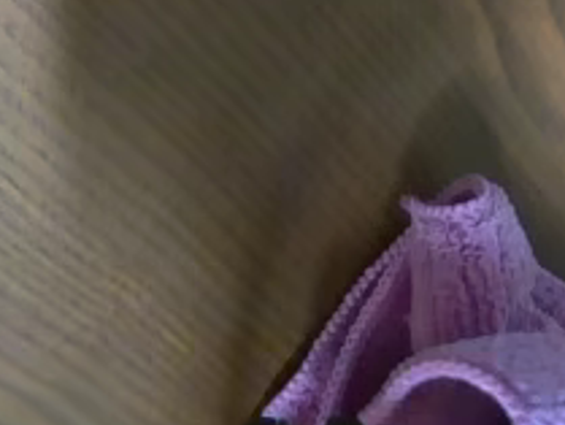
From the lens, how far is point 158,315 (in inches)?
8.09

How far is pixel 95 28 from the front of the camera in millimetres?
175

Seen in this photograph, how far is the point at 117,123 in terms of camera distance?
184 millimetres

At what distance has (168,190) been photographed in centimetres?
19.5

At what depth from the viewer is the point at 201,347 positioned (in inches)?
8.42

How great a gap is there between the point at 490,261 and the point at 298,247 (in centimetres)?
4.6

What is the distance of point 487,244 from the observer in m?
0.21

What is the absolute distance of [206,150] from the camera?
0.641 ft

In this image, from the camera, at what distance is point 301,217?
0.21 m

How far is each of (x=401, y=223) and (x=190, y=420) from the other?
0.236 feet

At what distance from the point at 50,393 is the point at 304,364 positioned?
2.46 inches

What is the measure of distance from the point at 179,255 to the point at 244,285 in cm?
1.9

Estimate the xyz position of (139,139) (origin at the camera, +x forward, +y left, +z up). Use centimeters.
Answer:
(18.8, 3.1, 1.6)

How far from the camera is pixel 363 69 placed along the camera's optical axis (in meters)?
0.20

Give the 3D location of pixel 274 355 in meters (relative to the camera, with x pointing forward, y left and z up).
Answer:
(0.224, 0.002, -0.036)

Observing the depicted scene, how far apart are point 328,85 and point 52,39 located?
6.4 cm

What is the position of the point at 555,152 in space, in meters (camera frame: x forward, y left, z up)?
(0.241, -0.075, 0.017)
